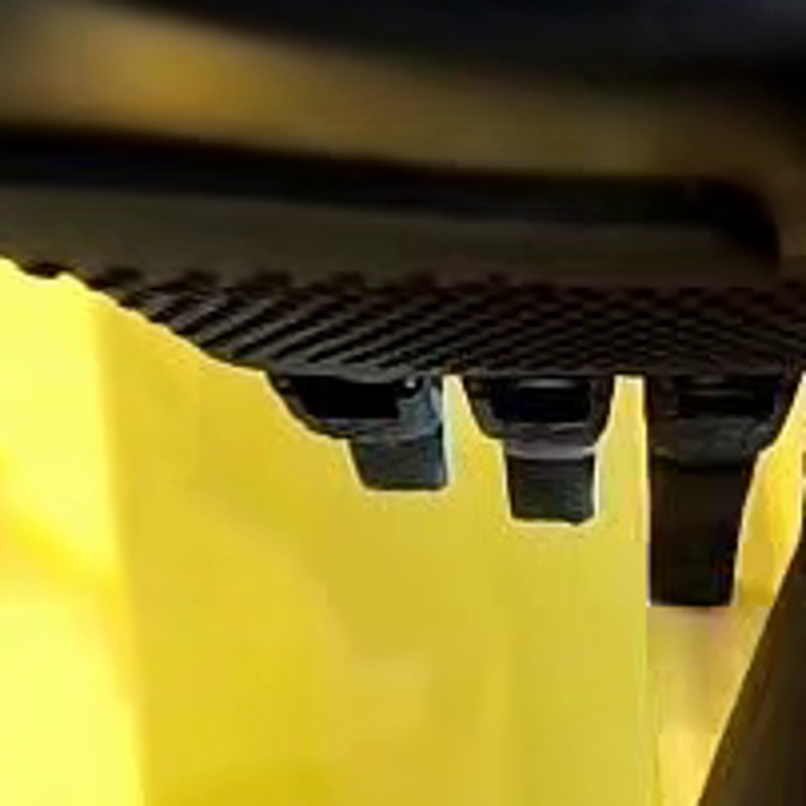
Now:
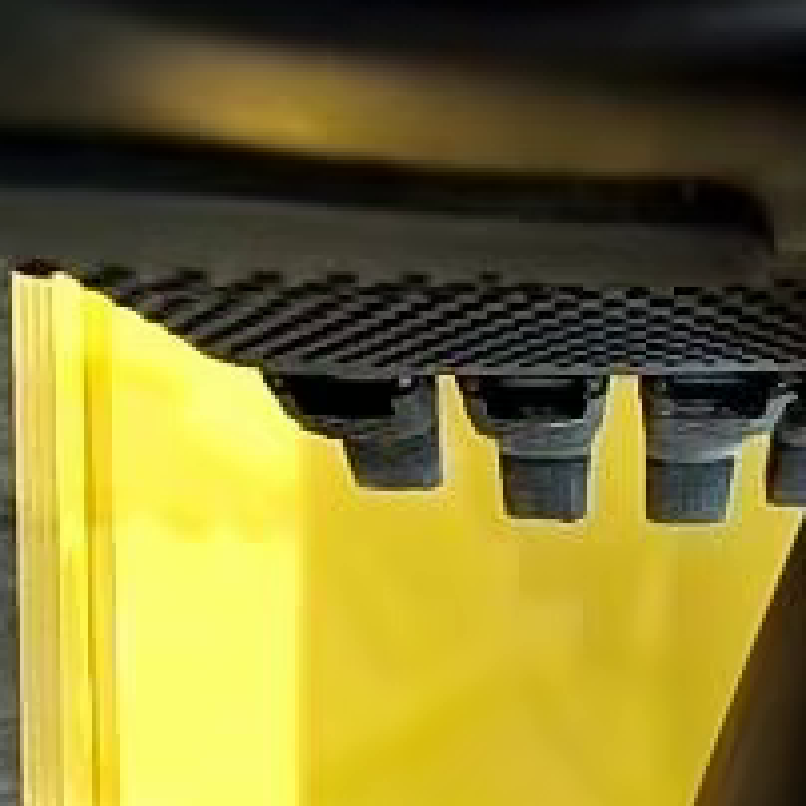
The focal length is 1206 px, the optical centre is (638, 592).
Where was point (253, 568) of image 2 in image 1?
[61, 758]
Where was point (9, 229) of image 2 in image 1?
on the gripper
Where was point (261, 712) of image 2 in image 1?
out of view
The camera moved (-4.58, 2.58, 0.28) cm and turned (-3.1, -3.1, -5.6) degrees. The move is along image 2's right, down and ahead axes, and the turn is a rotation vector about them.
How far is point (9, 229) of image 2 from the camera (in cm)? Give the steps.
Same point in image 1: it moves with the camera, so can't triangulate
Depth ≈ 6.6 cm
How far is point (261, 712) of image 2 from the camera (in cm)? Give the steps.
Same point in image 1: out of view, so can't triangulate
Depth ≈ 46.2 cm
